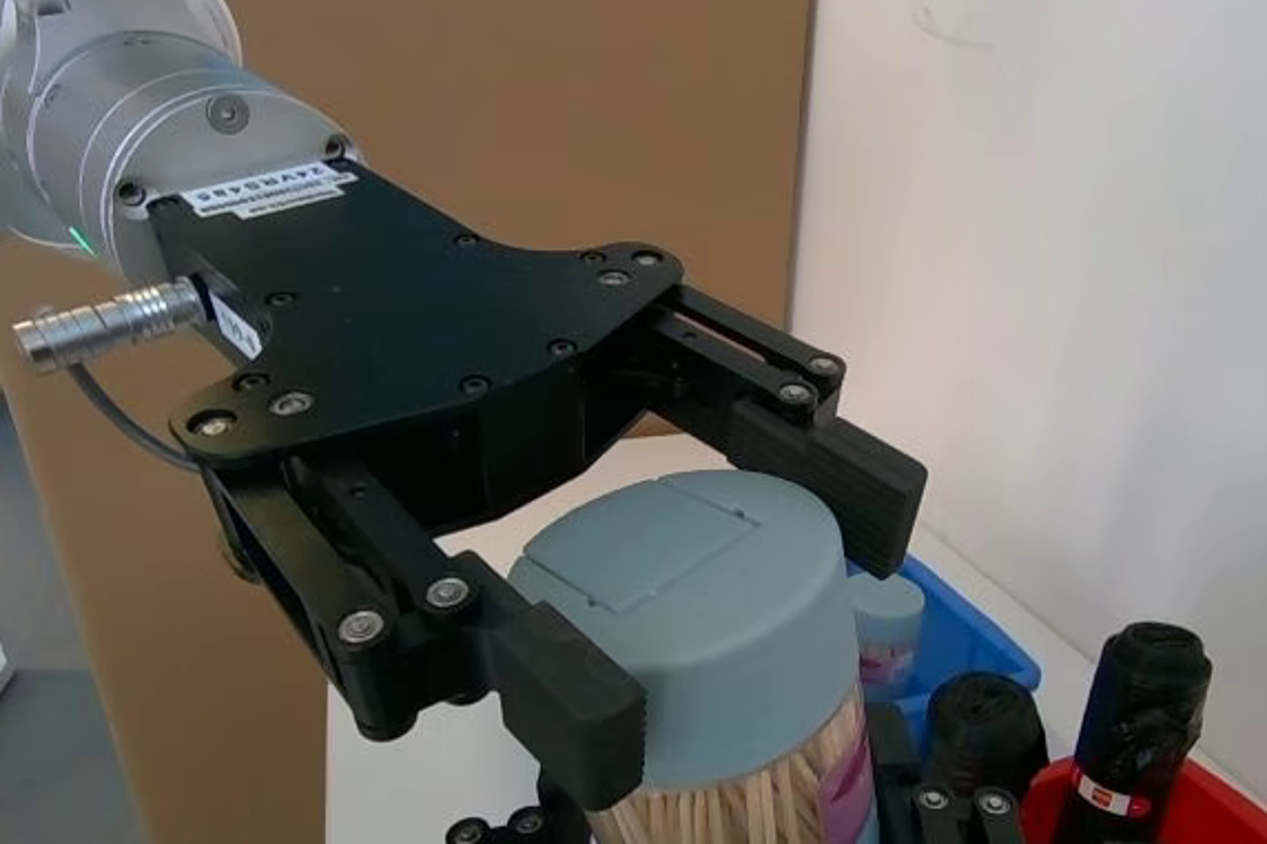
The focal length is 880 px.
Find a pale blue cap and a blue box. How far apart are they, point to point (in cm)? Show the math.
Pale blue cap: pixel (705, 577), depth ≈ 11.6 cm
Blue box: pixel (962, 639), depth ≈ 52.3 cm
Offset in the image plane ≈ 17.7 cm
Depth offset = 52.3 − 11.6 = 40.7 cm
Distance = √(offset in the image plane² + depth offset²) = √(17.7² + 40.7²) = 44.4 cm
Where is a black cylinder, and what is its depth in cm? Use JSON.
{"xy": [1139, 732], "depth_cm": 34.2}
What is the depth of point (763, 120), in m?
0.841
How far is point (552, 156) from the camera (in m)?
0.785
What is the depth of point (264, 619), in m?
0.836
